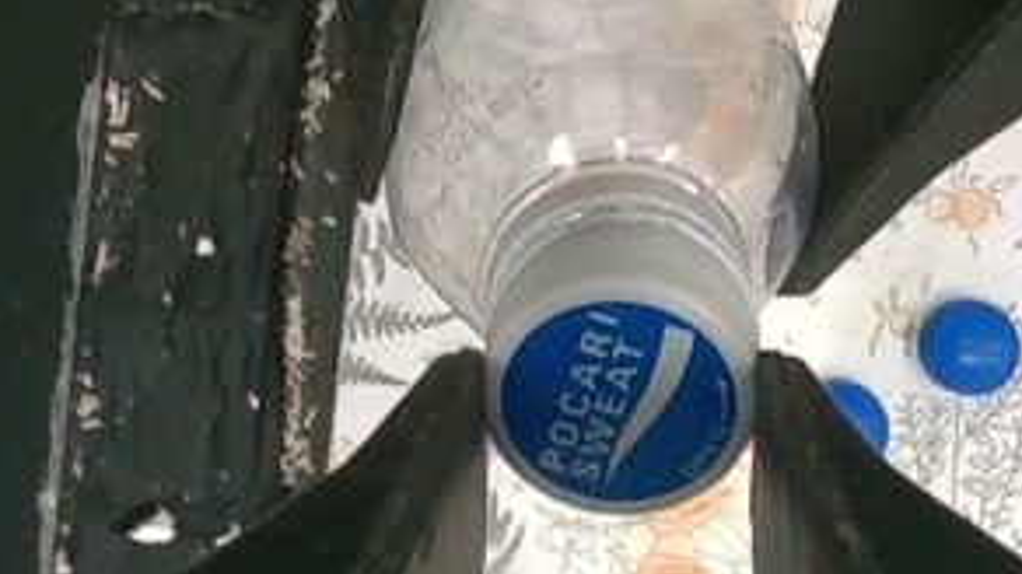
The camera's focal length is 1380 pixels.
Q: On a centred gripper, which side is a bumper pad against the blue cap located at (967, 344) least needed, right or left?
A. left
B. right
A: A
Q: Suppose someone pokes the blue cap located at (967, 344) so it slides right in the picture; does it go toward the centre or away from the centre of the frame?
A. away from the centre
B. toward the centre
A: A
